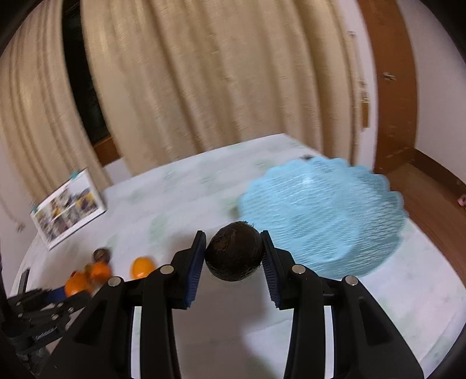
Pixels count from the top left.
Input: Would getting the dark round fruit located at [233, 253] to the orange located at [143, 266] involve moving it closer to the camera or farther from the camera?
Output: farther
Input: For the orange located at [143, 266] to end up at the dark round fruit located at [233, 253], does it shift right or left?
Output: right
Input: Does the dark round fruit located at [233, 253] measure over 3 inches across? Reply YES or NO.
Output: NO
